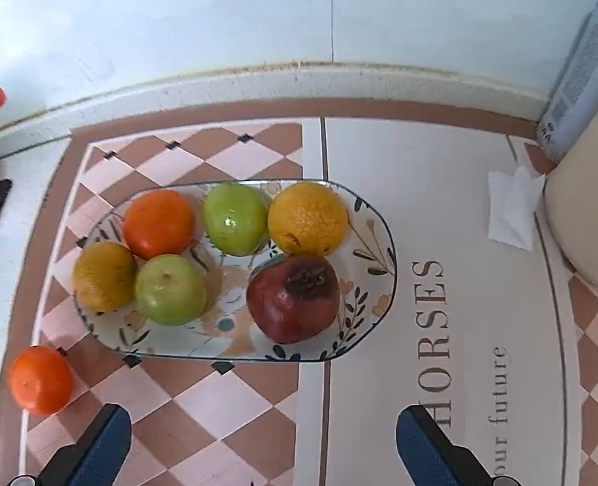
Looking at this photo, what's the depth of the spot at pixel column 547, row 352?
27.0 cm
Is the spot at pixel column 175, row 140 farther from the camera than the spot at pixel column 554, row 469, or is it the other way around?
the spot at pixel column 175, row 140
Let me know the depth of the spot at pixel column 301, row 82.
39.5 cm
From this vantage point, how far off is the spot at pixel column 13, row 426?
25.0 cm
What's the distance from my viewpoint to the spot at pixel column 443, row 21?
31.5 cm
How far is the spot at pixel column 288, row 30 away from the spot at pixel column 175, row 140?
17.8 cm
